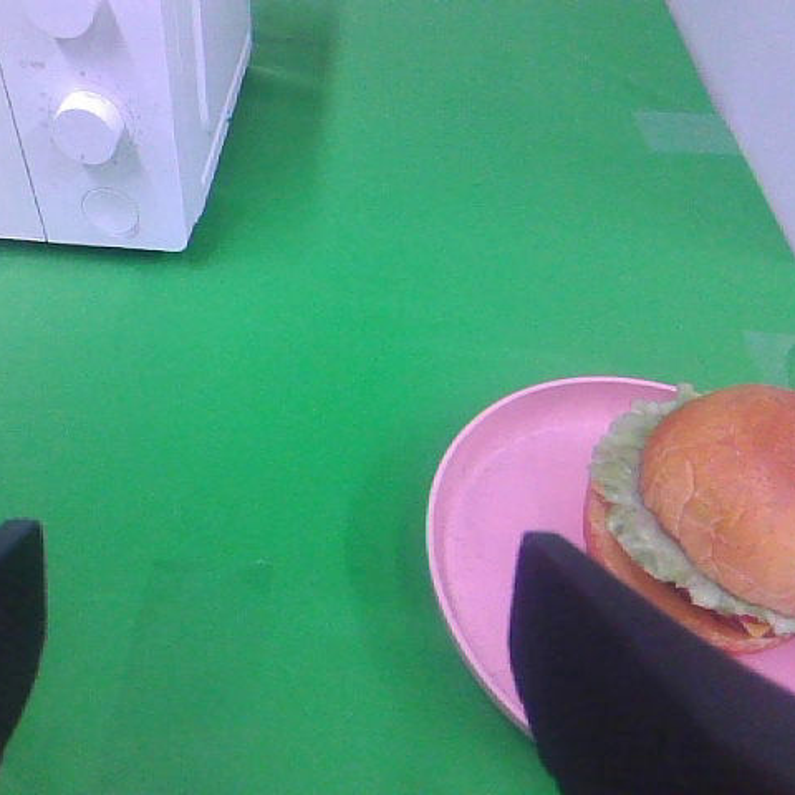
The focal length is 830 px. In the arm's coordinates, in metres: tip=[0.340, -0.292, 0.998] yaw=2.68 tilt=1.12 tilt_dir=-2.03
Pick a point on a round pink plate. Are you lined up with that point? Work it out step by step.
Round pink plate: at (502, 496)
Going straight down, the gripper lands: below the image
Gap right in the image ≈ 0.116 m
Gap up in the image ≈ 0.180 m
Image right, in the arm's axes = (cos(yaw), sin(yaw)) = (cos(2.68), sin(2.68)) = (-0.895, 0.445)
Image up, in the arm's axes = (-sin(yaw), cos(yaw)) = (-0.445, -0.895)
Move = gap right · image right + gap up · image up = 0.116 · (-0.895, 0.445) + 0.180 · (-0.445, -0.895) = (-0.184, -0.109) m
Target = tip + move = (0.340, -0.292) + (-0.184, -0.109) = (0.156, -0.401) m
Length of the move = √((-0.184)² + (-0.109)²) = 0.214 m
Lined up (within 0.02 m)? 0.214 ≥ 0.02, so no
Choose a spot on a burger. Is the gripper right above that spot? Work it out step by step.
Burger: at (717, 505)
Going straight down, the gripper lands: below the image
Gap right in the image ≈ 0.176 m
Gap up in the image ≈ 0.124 m
Image right, in the arm's axes = (cos(yaw), sin(yaw)) = (cos(2.68), sin(2.68)) = (-0.895, 0.445)
Image up, in the arm's axes = (-sin(yaw), cos(yaw)) = (-0.445, -0.895)
Move = gap right · image right + gap up · image up = 0.176 · (-0.895, 0.445) + 0.124 · (-0.445, -0.895) = (-0.213, -0.033) m
Target = tip + move = (0.340, -0.292) + (-0.213, -0.033) = (0.127, -0.325) m
Length of the move = √((-0.213)² + (-0.033)²) = 0.216 m
Lined up (within 0.02 m)? 0.216 ≥ 0.02, so no
